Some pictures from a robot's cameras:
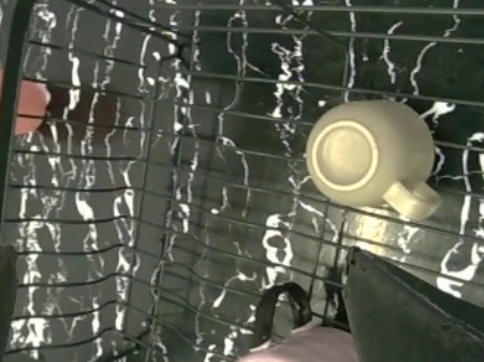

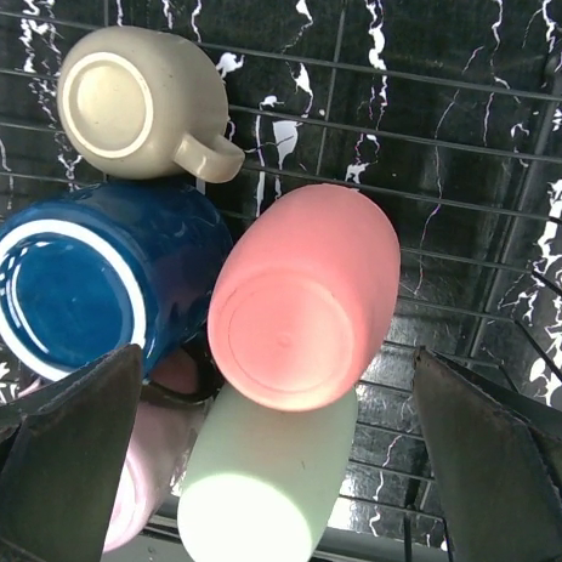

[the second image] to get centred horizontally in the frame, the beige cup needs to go right.
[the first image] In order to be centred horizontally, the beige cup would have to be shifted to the left.
